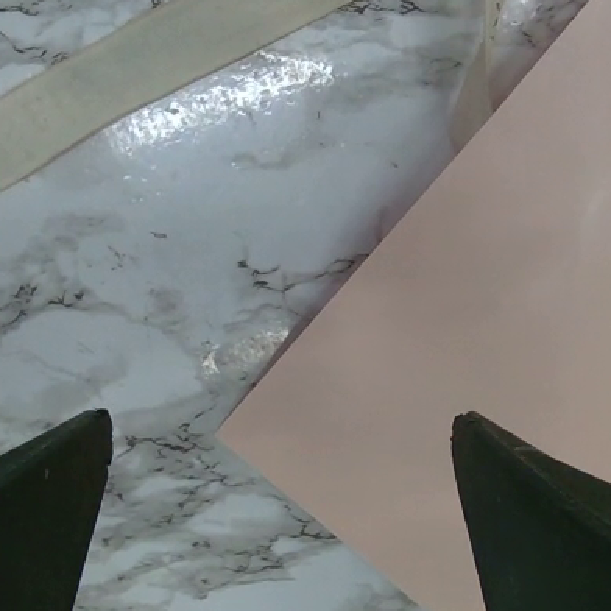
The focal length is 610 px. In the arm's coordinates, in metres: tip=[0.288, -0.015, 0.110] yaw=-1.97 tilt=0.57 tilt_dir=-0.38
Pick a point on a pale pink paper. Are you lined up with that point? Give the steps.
Pale pink paper: at (589, 286)
Where the gripper would land: (293, 322)
Offset right in the picture ≈ 0.114 m
Offset up in the picture ≈ 0.015 m
Picture right, in the arm's axes = (cos(yaw), sin(yaw)) = (cos(-1.97), sin(-1.97)) = (-0.389, -0.921)
Picture up, in the arm's axes = (-sin(yaw), cos(yaw)) = (0.921, -0.389)
Move = offset right * picture right + offset up * picture up = 0.114 * (-0.389, -0.921) + 0.015 * (0.921, -0.389) = (-0.031, -0.111) m
Target = tip + move = (0.288, -0.015) + (-0.031, -0.111) = (0.257, -0.126) m
Length of the move = sqrt((-0.031)^2 + (-0.111)^2) = 0.115 m
Lined up (within 0.02 m)? 0.115 >= 0.02, so no
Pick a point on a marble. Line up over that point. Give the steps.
Marble: at (136, 279)
Where the gripper would land: (293, 322)
Offset right in the picture ≈ -0.060 m
Offset up in the picture ≈ 0.017 m
Picture right, in the arm's axes = (cos(yaw), sin(yaw)) = (cos(-1.97), sin(-1.97)) = (-0.389, -0.921)
Picture up, in the arm's axes = (-sin(yaw), cos(yaw)) = (0.921, -0.389)
Move = offset right * picture right + offset up * picture up = -0.060 * (-0.389, -0.921) + 0.017 * (0.921, -0.389) = (0.039, 0.049) m
Target = tip + move = (0.288, -0.015) + (0.039, 0.049) = (0.327, 0.034) m
Length of the move = sqrt(0.039^2 + 0.049^2) = 0.063 m
Already lined up (within 0.02 m)? 0.063 >= 0.02, so no
